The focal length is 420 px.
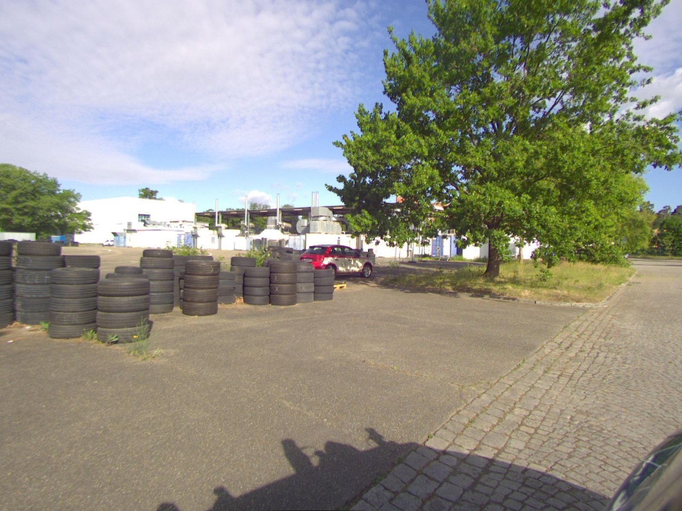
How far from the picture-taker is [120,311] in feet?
18.1

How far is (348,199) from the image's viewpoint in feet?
49.5

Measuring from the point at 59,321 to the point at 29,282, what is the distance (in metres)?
1.42

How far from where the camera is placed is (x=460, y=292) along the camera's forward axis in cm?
1398

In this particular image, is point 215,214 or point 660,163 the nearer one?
point 660,163

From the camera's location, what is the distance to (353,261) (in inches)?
734

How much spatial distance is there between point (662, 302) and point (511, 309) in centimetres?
653

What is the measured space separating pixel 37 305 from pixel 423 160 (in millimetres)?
10604

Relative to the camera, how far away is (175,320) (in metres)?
7.24

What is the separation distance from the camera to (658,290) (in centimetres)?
1737

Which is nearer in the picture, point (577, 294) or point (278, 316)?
point (278, 316)

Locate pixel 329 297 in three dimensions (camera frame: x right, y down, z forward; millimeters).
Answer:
(-309, 1086, 11269)

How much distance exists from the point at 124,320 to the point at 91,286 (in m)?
0.92

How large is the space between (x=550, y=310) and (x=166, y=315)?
873cm

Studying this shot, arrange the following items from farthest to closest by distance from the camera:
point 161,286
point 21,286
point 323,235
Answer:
point 323,235, point 161,286, point 21,286

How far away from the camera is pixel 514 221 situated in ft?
58.1

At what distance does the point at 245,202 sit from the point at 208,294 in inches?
2613

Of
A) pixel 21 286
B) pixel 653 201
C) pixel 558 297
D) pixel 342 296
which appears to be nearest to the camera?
pixel 21 286

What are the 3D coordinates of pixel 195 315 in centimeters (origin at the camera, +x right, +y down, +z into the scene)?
(-274, 109, 780)

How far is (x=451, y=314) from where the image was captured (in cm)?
943

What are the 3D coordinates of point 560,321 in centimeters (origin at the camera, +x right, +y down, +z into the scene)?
(451, 132, 904)

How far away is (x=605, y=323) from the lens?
362 inches

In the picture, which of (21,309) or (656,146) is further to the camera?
(656,146)
